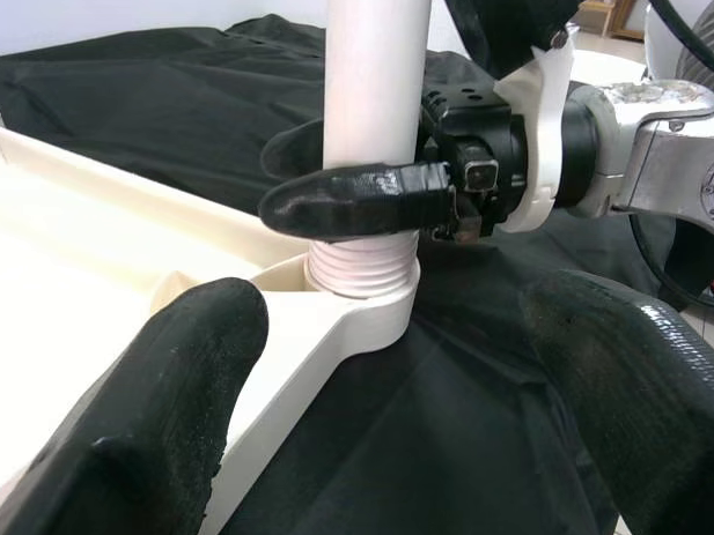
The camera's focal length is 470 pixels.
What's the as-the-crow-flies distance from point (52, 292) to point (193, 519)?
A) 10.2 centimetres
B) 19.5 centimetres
B
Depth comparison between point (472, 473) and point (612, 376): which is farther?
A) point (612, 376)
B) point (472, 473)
B
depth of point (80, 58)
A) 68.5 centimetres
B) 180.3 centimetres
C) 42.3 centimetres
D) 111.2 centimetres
C
